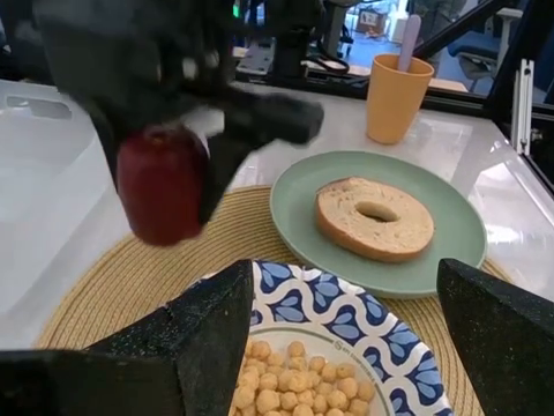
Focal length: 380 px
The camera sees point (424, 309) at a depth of 283 millimeters.
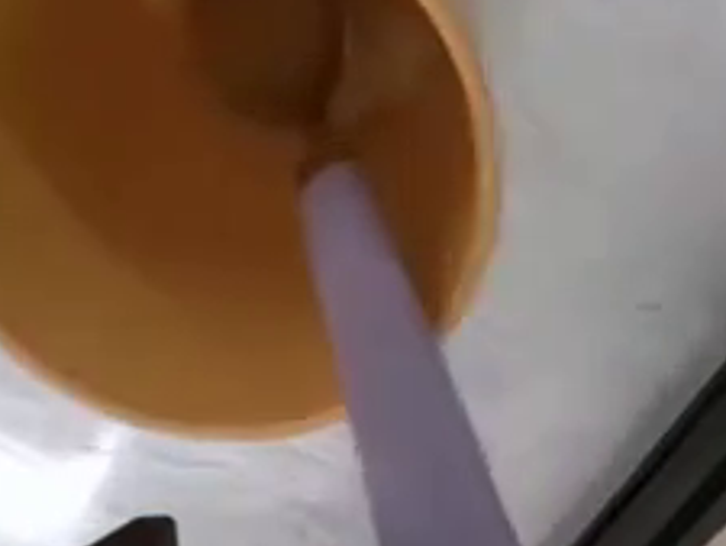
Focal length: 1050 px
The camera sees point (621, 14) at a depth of 219 millimeters.
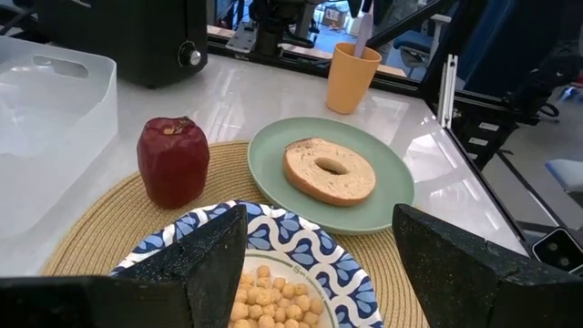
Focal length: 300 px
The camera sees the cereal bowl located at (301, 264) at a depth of 244 millimeters.
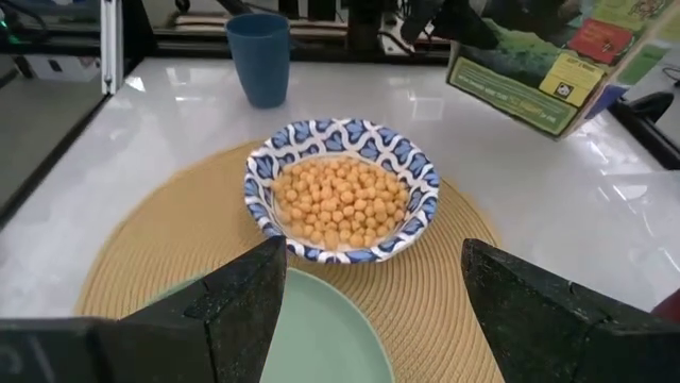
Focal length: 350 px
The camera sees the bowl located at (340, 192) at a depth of 337 millimeters.
